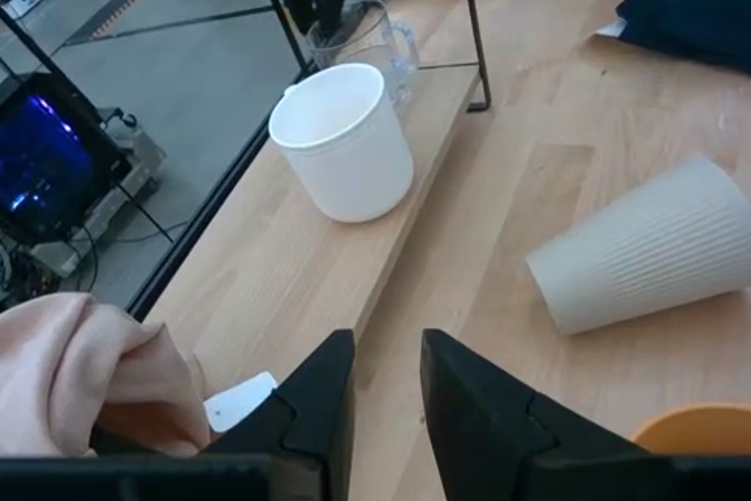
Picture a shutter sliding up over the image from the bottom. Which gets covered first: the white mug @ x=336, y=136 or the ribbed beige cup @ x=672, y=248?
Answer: the ribbed beige cup
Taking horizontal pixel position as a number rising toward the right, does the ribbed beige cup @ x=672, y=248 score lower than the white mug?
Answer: no
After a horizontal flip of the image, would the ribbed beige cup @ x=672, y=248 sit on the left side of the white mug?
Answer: yes
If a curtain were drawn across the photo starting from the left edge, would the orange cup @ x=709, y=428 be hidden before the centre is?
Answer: no
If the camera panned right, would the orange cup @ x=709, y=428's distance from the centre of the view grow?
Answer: no
